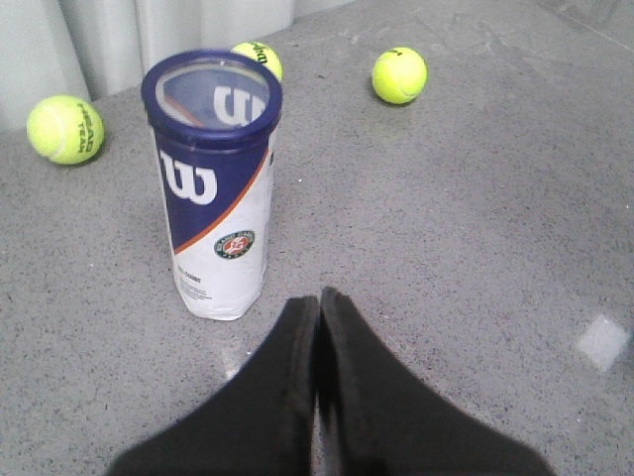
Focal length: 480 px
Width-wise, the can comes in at 68mm.
